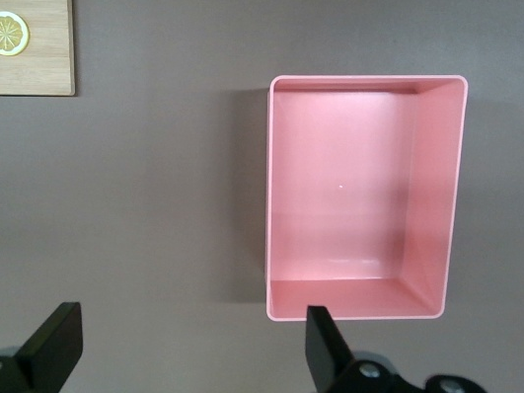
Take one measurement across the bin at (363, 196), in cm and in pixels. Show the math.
Real size ≈ 25.4 cm
Edge pixels: (266, 198), (456, 198)
Size in the image = 456 - 266 = 190 px
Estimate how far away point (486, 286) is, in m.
0.613
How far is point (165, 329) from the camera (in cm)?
62.2
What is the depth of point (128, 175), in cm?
57.7
